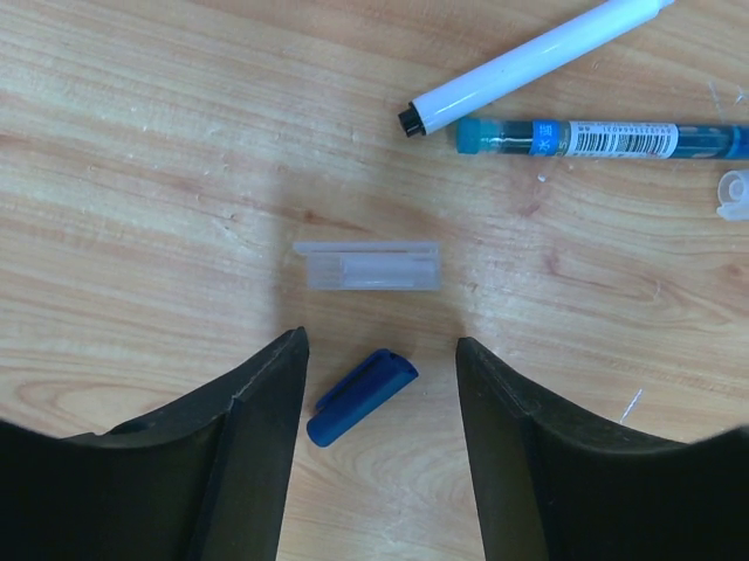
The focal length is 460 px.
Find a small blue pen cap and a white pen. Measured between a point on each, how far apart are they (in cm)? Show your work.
Small blue pen cap: at (363, 399), depth ≈ 14.8 cm
White pen: at (531, 57), depth ≈ 11.8 cm
Difference across the image ≈ 10.6 cm
Depth difference = 14.8 − 11.8 = 3.0 cm
Total distance = √(difference across the image² + depth difference²) = √(10.6² + 3.0²) = 11.0 cm
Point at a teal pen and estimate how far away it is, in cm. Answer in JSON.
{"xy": [598, 138], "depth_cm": 12.3}
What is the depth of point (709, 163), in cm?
13.5
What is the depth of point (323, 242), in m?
0.136
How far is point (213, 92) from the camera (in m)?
0.127
